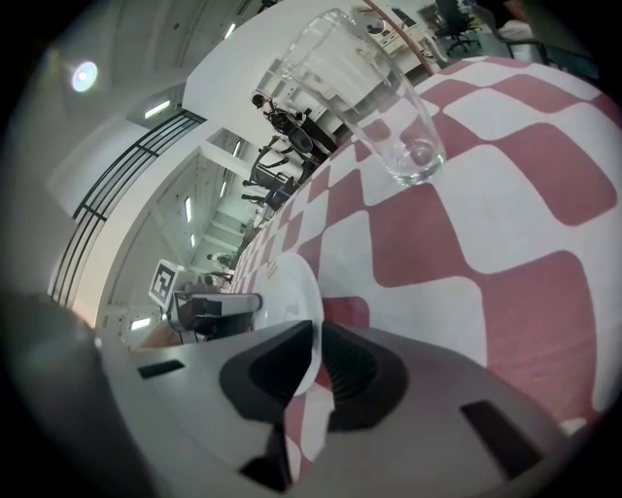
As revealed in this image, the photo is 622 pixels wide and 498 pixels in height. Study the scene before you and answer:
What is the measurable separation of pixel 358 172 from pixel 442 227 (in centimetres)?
14.4

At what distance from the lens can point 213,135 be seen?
2439 mm

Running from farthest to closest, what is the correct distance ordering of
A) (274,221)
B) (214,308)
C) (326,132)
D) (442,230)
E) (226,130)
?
(226,130) > (326,132) > (274,221) > (214,308) > (442,230)

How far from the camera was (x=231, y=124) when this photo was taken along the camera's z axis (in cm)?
257.0

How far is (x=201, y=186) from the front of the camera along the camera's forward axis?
12.451 feet

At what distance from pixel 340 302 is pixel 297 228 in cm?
18.6

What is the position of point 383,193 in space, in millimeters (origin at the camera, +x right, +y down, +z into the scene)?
(68, -57, 138)

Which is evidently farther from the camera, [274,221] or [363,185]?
[274,221]

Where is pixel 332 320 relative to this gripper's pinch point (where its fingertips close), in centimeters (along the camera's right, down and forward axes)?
(2.2, 1.4, 2.1)

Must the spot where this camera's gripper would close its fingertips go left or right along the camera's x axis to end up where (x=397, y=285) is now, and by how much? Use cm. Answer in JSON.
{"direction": "right", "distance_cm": 6.4}

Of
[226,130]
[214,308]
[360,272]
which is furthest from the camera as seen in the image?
[226,130]

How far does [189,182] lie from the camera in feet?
9.662

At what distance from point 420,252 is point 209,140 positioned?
4.203 m

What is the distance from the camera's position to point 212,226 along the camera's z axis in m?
5.412

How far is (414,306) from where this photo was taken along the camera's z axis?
79 mm

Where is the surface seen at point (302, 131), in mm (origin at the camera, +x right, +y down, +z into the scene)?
(-230, -1873, 1987)

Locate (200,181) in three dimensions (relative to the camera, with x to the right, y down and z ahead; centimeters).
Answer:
(-355.2, -205.0, 356.1)

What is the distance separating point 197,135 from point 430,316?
414.2cm

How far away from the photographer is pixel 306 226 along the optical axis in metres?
0.251

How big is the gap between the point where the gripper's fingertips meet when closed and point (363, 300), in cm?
4.6

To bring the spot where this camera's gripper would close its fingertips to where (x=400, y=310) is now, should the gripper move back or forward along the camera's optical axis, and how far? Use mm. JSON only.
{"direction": "back", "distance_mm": 21}

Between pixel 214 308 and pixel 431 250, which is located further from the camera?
pixel 214 308

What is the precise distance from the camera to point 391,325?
87mm

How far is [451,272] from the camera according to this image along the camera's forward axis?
0.069m

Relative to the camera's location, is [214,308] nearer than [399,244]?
No

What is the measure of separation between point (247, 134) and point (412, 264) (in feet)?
13.952

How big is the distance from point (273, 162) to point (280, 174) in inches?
11.29
